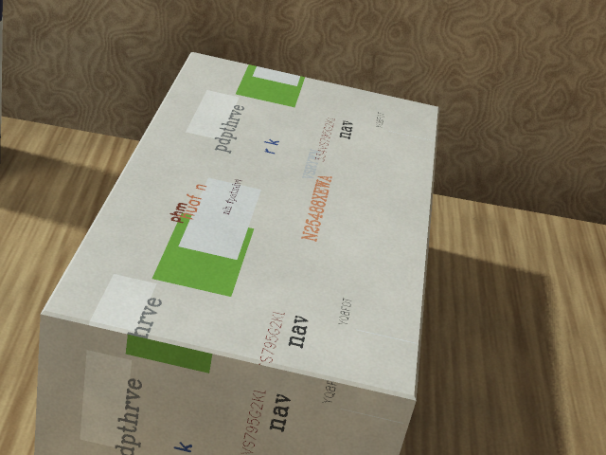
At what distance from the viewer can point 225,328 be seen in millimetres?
279

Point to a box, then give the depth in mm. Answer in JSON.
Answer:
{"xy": [248, 277], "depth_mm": 299}

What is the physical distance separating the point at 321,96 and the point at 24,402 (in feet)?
0.51

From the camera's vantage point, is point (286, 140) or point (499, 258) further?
point (499, 258)

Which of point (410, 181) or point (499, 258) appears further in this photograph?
point (499, 258)

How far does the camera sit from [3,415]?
0.33m

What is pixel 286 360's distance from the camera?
27.3cm

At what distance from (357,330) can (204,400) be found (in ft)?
0.15

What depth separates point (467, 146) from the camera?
0.54 m

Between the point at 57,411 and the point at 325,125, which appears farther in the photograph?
the point at 325,125

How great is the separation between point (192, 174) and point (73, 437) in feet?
0.30

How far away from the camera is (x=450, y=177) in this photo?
554 mm

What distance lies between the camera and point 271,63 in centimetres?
52.4

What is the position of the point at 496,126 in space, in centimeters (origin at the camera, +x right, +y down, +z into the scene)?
(9.8, -5.1, 53.6)

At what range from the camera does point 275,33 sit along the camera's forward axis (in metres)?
0.52

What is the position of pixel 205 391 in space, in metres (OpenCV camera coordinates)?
(-0.025, 0.043, 0.279)

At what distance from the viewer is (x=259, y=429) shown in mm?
284

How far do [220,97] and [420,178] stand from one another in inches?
3.14
